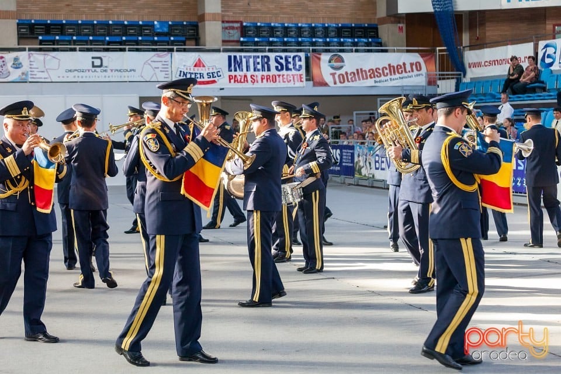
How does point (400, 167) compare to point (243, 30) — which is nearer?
point (400, 167)

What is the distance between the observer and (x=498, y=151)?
569cm

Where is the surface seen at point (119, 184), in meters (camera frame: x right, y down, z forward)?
(-5.09, -0.06, 24.05)

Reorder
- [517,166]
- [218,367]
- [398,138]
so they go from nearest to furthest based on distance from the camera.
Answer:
[218,367]
[398,138]
[517,166]

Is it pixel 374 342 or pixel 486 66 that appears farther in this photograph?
pixel 486 66

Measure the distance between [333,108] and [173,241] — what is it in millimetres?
27288

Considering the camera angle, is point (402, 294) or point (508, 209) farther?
point (402, 294)

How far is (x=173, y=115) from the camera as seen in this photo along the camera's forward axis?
5.89 metres

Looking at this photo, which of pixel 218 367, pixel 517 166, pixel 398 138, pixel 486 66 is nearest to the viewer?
pixel 218 367

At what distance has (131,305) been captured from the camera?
7.92m

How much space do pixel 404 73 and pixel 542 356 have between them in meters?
22.9

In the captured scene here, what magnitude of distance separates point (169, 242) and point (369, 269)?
4519 mm

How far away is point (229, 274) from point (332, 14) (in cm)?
2626

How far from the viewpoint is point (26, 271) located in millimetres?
6590

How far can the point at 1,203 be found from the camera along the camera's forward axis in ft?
21.2

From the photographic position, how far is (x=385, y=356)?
5961 millimetres

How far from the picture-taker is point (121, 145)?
509 inches

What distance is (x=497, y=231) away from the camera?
11984 millimetres

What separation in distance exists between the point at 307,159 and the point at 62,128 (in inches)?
626

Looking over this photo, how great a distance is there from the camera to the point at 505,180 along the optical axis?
5.97 m

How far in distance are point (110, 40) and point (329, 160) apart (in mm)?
21384

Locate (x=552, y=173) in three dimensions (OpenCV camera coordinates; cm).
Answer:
(412, -21, 1151)

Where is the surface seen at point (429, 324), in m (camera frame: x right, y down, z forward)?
(1.35, 1.25, 6.89)
